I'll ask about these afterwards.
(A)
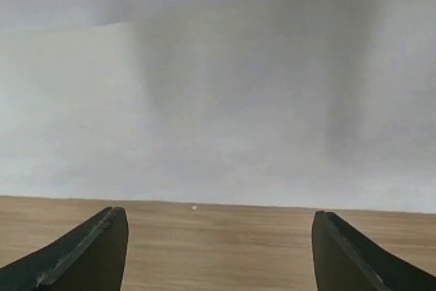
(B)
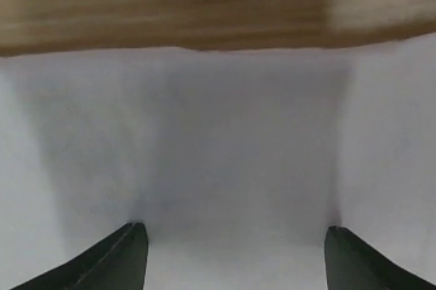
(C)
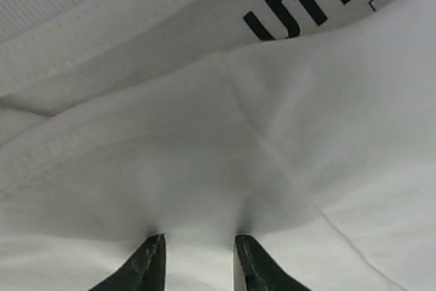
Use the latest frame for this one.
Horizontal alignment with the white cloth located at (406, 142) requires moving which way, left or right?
right
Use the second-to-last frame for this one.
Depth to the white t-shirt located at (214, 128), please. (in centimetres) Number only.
13.5
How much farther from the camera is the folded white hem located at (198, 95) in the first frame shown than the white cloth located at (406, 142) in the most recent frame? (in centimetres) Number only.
5.9
